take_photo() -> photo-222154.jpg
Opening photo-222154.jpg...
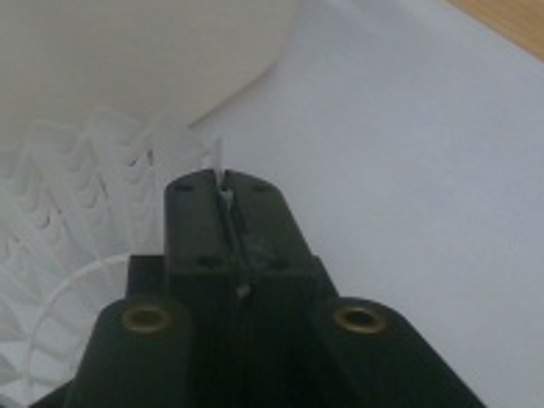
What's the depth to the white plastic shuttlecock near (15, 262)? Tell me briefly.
Roughly 153 millimeters from the viewpoint.

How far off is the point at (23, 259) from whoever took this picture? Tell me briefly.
154 millimeters.

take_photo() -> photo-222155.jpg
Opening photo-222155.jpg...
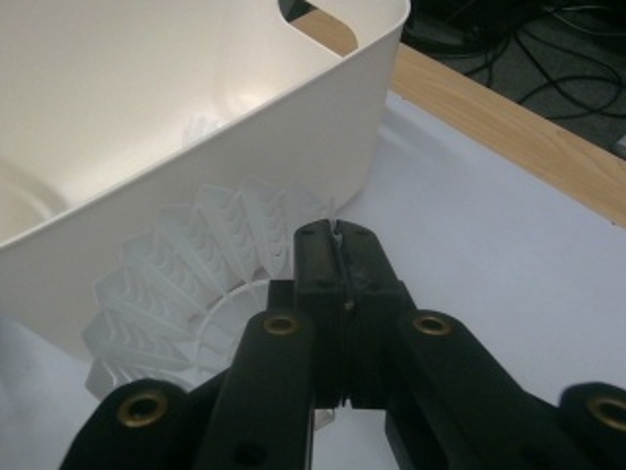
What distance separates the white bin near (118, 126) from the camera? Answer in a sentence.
I'd estimate 337 millimeters.

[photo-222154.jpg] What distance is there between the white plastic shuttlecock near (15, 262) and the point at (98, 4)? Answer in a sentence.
I get 79 millimeters.

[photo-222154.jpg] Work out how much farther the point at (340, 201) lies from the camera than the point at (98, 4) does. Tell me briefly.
Something like 122 millimeters.

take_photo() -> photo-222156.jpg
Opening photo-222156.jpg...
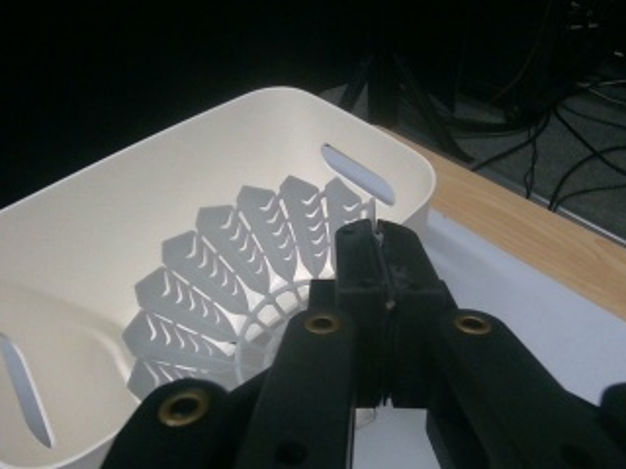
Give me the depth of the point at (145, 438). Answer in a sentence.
That's 53 millimeters.

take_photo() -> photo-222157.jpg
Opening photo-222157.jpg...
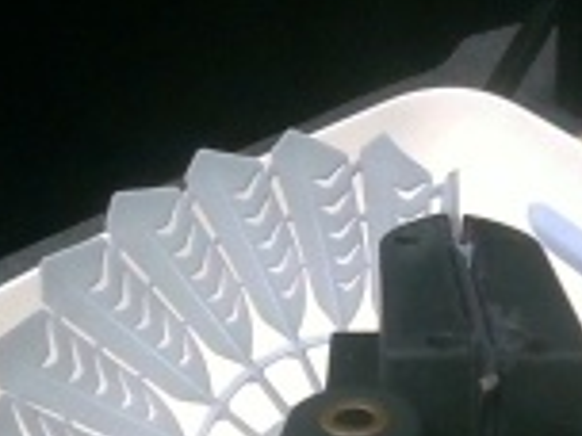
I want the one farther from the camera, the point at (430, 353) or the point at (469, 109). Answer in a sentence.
I think the point at (469, 109).

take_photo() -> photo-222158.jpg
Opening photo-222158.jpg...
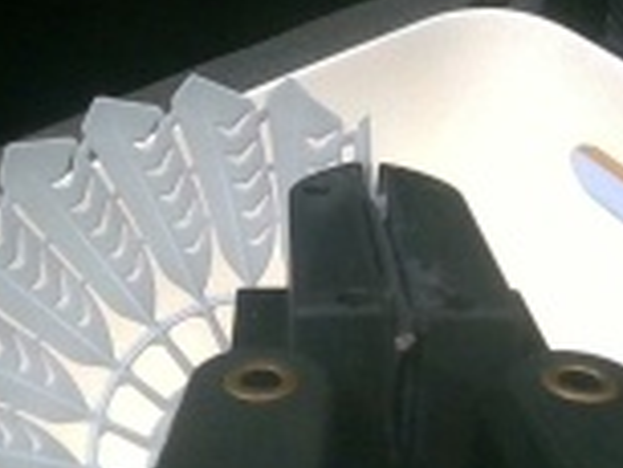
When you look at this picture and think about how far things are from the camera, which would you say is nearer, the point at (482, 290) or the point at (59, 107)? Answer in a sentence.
The point at (482, 290) is closest.

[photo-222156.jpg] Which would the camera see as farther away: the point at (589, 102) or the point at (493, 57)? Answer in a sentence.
That's the point at (589, 102).

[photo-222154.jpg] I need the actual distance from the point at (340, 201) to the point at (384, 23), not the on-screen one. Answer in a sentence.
That's roughly 123 millimeters.

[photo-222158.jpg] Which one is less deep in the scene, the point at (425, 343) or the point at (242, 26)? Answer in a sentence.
It looks like the point at (425, 343) is nearer.

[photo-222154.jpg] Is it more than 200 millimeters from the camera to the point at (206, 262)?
No.

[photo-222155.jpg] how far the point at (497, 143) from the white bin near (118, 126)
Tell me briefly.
About 339 millimeters, straight-line.

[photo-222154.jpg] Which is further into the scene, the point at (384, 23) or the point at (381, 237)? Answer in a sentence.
The more distant is the point at (384, 23).

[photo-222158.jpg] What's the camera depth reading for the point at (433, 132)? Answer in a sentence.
The depth is 347 millimeters.

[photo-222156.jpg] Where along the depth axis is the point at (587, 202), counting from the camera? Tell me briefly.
Around 1260 millimeters.

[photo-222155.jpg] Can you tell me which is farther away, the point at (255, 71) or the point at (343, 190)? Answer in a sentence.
I'd go with the point at (255, 71).

